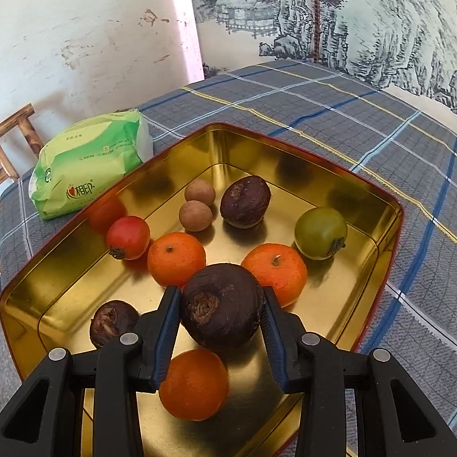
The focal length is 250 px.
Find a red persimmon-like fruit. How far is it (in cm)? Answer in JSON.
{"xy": [129, 237], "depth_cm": 16.3}
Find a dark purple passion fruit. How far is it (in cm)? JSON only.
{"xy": [221, 311], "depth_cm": 9.7}
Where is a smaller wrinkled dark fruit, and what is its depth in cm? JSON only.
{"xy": [114, 323], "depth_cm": 12.8}
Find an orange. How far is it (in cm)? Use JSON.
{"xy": [194, 385], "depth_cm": 9.6}
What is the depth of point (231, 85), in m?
0.398
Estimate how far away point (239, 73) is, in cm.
44.7
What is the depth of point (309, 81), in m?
0.403
